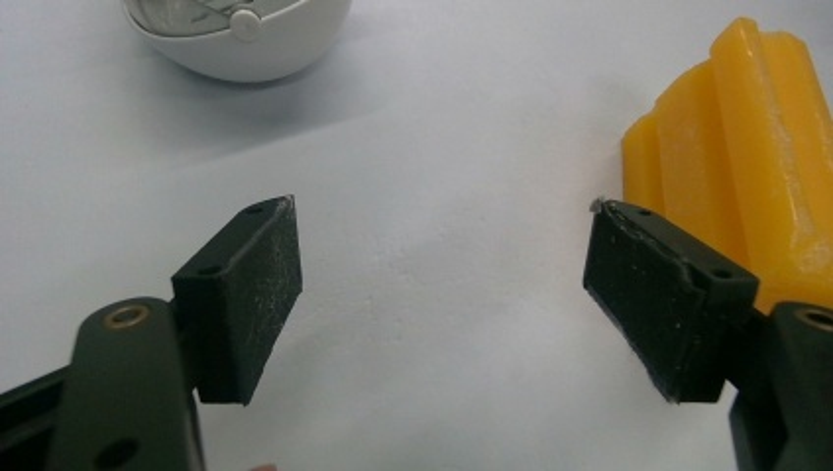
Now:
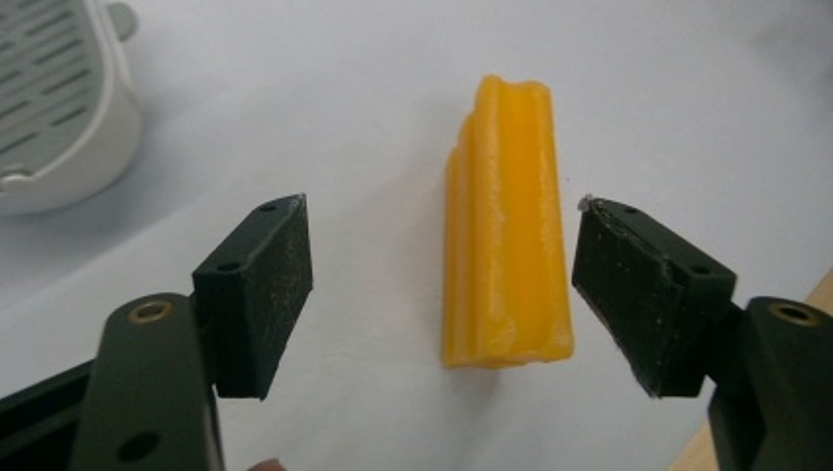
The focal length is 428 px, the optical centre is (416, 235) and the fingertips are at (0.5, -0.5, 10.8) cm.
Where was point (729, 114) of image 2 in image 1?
out of view
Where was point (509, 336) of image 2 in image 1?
[822, 254]
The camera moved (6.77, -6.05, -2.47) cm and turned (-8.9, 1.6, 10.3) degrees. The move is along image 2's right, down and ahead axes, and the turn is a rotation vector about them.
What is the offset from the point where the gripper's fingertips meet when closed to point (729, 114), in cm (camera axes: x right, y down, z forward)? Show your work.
Same point in image 1: out of view, so can't triangulate
Depth by eye ≈ 27.1 cm
Right of the camera ≈ 20.1 cm
Down from the camera ≈ -7.8 cm
From the fingertips = (right, down, depth) - fingertips = (20.1, -7.8, 27.1) - (0.5, -0.5, 10.8) = (19.6, -7.3, 16.3) cm
Between the fingers? no
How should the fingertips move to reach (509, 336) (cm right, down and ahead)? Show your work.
Same point in image 1: (822, 254)
Lens distortion: small
With the camera's turn undone = (822, 254) rotated by (8.9, -1.6, -10.3) degrees = (798, 116)
Disparity in x = 798 - 509 = 289 px
Pixels from centre = 798 - 416 = 382 px
Depth = (focal length · move right - pixels from centre · move ahead) / disparity = (428 · 6.77 - 382 · (-2.47)) / 289 = (2897.56 - (-943.54)) / 289 = 3841.1 / 289 = 13.3 cm
Right of the camera = (x - centre x) · depth / focal length = (509 - 416) · 13.3 / 428 = 2.9 cm
Down from the camera = (y - centre y) · depth / focal length = (336 - 235) · 13.3 / 428 = 3.1 cm
From the fingertips = (right, down, depth) - fingertips = (2.9, 3.1, 13.3) - (0.5, -0.5, 10.8) = (2.4, 3.6, 2.5) cm
Between the fingers? no
